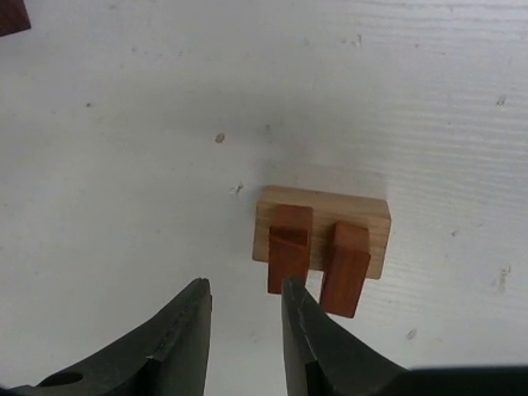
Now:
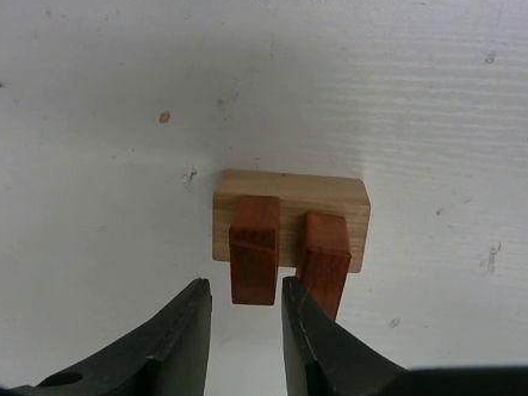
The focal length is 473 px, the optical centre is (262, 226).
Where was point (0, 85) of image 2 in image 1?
[88, 105]
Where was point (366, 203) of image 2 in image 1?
[387, 217]
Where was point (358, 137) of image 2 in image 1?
[384, 163]
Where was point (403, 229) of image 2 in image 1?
[421, 247]
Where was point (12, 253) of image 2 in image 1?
[79, 248]
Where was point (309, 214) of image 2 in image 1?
[337, 224]
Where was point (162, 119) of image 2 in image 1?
[218, 140]
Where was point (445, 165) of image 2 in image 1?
[460, 191]
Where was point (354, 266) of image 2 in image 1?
[374, 273]
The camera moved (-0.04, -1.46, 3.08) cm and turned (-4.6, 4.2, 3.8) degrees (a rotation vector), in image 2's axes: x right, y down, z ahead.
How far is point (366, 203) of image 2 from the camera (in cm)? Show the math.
In image 1: (387, 217)
Lens distortion: small
Corrected for the turn = (387, 217) rotated by (4.6, -4.2, -3.8) degrees = (349, 172)
Disparity in y = 172 - 203 = -31 px
Pixels from centre = 172 - 226 = -54 px
Depth = (focal length * move down - pixels from centre * move ahead) / disparity = (473 * (-1.46) - (-54) * 3.08) / (-31) = (-690.58 - (-166.32)) / (-31) = -524.26 / (-31) = 16.9 cm
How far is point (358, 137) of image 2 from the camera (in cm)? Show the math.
In image 1: (384, 163)
Lens distortion: small
Corrected for the turn = (384, 163) rotated by (4.6, -4.2, -3.8) degrees = (343, 118)
Disparity in y = 118 - 137 = -19 px
Pixels from centre = 118 - 226 = -108 px
Depth = (focal length * move down - pixels from centre * move ahead) / disparity = (473 * (-1.46) - (-108) * 3.08) / (-19) = (-690.58 - (-332.64)) / (-19) = -357.94 / (-19) = 18.8 cm
